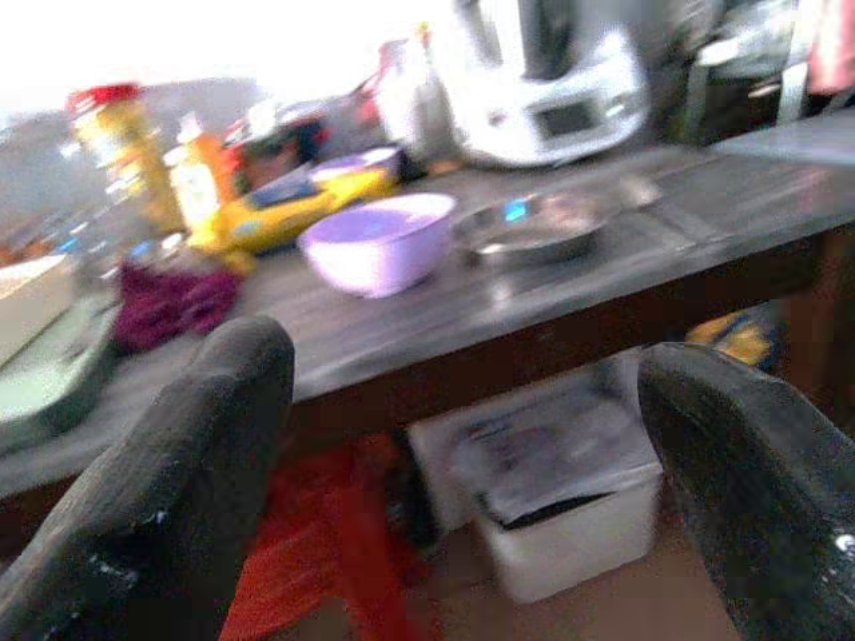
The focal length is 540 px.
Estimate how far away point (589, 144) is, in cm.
79.2
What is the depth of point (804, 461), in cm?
6.1
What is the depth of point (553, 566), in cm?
93.1
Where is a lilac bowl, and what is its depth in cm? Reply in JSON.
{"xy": [372, 250], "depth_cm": 44.2}
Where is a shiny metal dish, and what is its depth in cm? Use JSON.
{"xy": [544, 227], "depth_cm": 55.5}
